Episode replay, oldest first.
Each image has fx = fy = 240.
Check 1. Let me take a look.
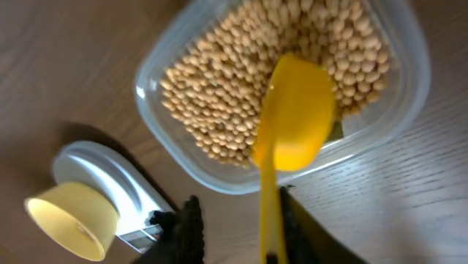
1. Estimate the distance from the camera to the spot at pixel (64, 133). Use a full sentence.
The spot at pixel (64, 133) is at a depth of 13.6 inches.
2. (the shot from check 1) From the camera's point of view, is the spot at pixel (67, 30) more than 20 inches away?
no
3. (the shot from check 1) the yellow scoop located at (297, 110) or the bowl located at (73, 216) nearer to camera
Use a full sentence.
Of the bowl located at (73, 216) and the yellow scoop located at (297, 110), the one nearer the lens is the yellow scoop.
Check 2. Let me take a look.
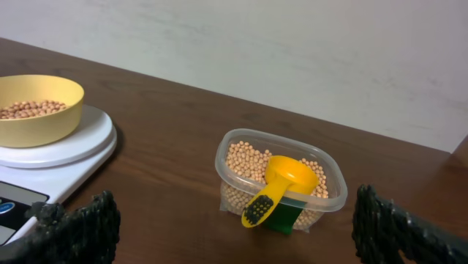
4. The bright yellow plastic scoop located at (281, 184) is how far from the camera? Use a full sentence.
The distance between the lens and the bright yellow plastic scoop located at (281, 184) is 10.2 inches.
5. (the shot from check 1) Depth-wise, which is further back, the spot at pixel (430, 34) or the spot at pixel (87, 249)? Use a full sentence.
Of the spot at pixel (430, 34) and the spot at pixel (87, 249), the one farther from the camera is the spot at pixel (87, 249).
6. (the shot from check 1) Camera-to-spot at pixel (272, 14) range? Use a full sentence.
Relative to the camera, the spot at pixel (272, 14) sits at a depth of 5.3 inches.
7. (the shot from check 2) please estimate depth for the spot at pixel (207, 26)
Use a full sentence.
The z-distance from the camera to the spot at pixel (207, 26) is 21.6 inches.
